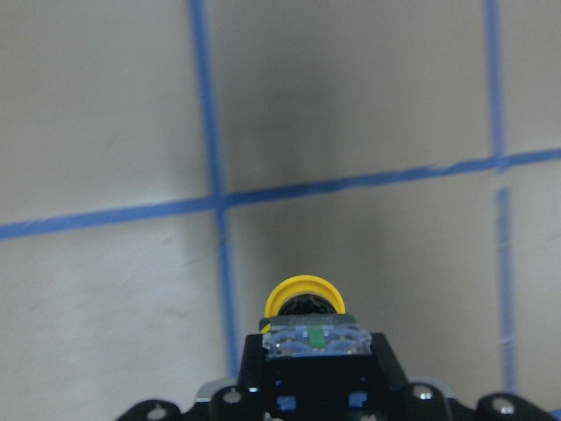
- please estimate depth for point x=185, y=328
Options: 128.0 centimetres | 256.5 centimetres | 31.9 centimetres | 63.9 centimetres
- 31.9 centimetres
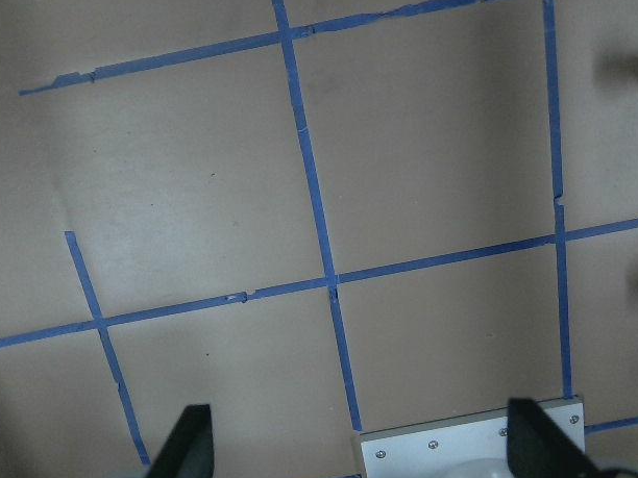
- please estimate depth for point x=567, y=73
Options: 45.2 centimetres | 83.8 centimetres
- 45.2 centimetres
